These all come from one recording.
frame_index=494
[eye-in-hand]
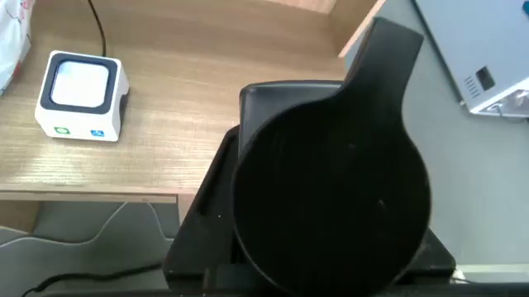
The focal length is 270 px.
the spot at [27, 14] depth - 414 millimeters
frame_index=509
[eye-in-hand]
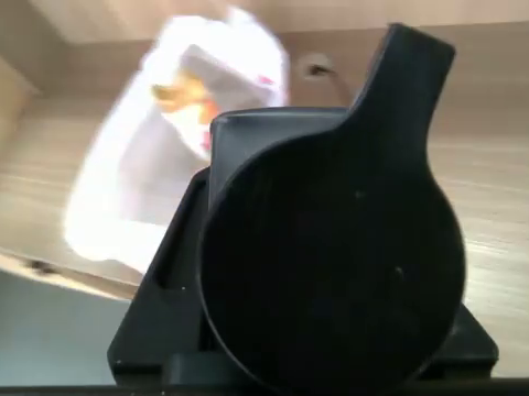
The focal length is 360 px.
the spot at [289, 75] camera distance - 555 millimeters
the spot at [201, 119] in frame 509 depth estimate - 487 millimeters
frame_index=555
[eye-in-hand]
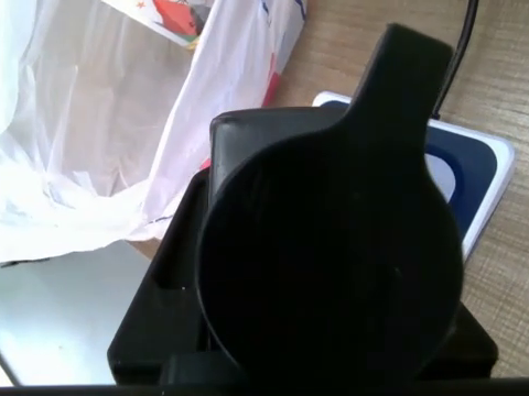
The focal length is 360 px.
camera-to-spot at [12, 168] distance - 312 millimeters
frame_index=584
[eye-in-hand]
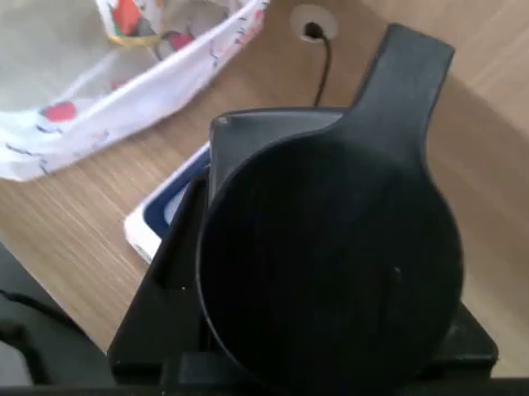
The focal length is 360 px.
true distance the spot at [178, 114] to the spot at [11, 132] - 152 millimeters
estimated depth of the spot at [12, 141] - 252 millimeters
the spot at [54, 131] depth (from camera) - 252 millimeters
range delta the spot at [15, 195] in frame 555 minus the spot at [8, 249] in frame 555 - 72 millimeters
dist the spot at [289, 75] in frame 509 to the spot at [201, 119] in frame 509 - 165 millimeters
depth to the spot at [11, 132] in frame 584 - 248 millimeters
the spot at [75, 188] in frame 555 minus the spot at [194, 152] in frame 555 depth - 129 millimeters
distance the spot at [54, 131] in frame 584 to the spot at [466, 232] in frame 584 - 373 millimeters
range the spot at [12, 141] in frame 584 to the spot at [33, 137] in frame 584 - 17 millimeters
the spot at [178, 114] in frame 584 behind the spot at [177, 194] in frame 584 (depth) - 62 millimeters
